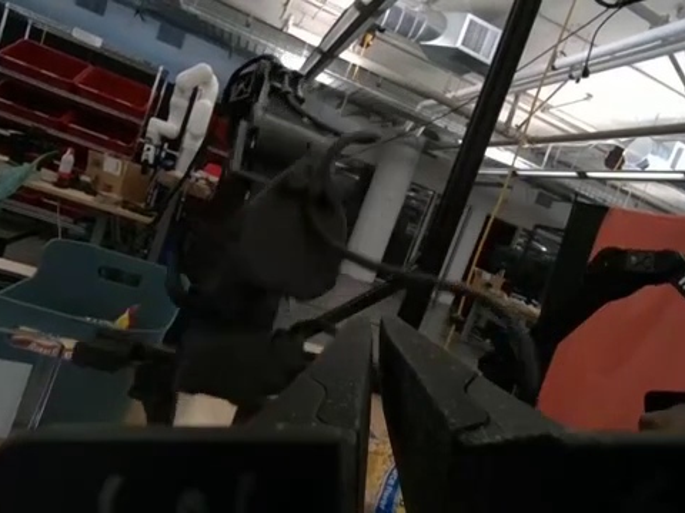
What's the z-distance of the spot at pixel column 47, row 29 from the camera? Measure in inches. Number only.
139.3

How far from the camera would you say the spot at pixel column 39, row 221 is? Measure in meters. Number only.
3.134

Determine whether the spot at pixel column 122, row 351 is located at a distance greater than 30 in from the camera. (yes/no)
No.

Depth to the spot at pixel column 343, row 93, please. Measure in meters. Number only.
4.826

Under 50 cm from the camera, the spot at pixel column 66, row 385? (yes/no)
Yes.

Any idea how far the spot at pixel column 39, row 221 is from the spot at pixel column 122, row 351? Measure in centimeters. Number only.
345.2

